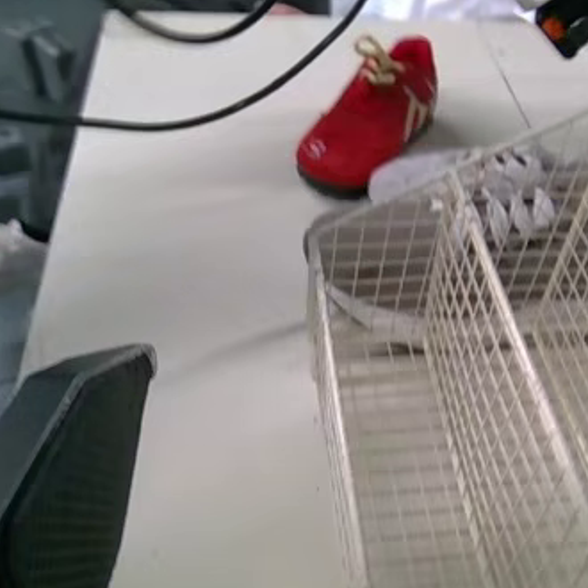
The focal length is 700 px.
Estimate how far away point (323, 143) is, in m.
0.50
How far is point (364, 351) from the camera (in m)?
0.42
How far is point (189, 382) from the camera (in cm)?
39.7
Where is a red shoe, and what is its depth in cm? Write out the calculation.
Pixel: (383, 111)
Opposite edges: (340, 97), (415, 138)
Size in the image = √((415 - 340)² + (138 - 97)²) = 85 px
Real size ≈ 6.6 cm
Distance = focal length · real size / size in the image = 700 · 6.6 / 85 = 54.4 cm
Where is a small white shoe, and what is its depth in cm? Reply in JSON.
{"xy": [8, 261], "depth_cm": 129.9}
